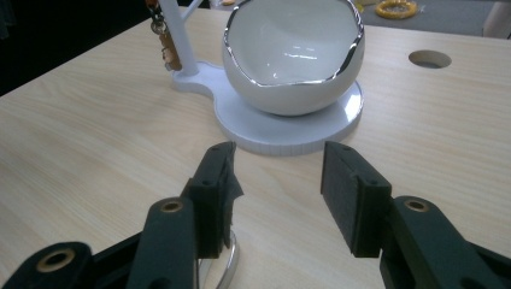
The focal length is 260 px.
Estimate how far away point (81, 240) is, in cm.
21.9
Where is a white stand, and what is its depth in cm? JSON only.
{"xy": [266, 134], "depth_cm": 26.1}
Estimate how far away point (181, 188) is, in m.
0.25
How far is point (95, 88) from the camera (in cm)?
38.7
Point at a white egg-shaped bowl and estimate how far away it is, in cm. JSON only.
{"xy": [295, 39], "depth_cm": 28.8}
